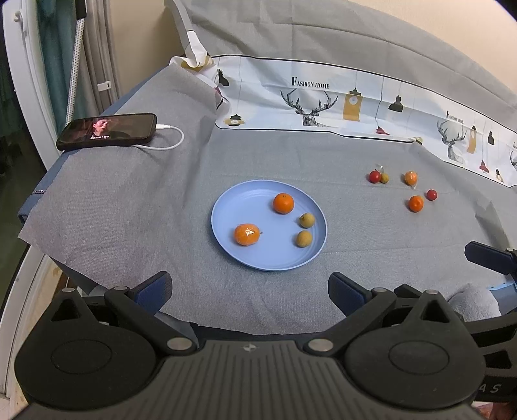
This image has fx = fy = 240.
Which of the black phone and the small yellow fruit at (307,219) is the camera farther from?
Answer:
small yellow fruit
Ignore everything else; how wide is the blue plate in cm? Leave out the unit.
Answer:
19.7
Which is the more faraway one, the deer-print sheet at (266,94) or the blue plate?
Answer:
deer-print sheet
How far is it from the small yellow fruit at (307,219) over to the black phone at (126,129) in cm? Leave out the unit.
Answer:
33.3
